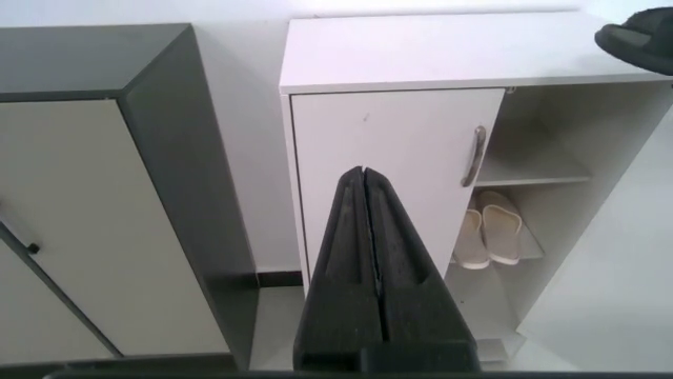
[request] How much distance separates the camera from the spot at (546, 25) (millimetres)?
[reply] 545 millimetres.
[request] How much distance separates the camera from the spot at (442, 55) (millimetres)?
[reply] 449 millimetres.
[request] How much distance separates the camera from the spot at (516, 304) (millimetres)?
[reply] 786 millimetres.
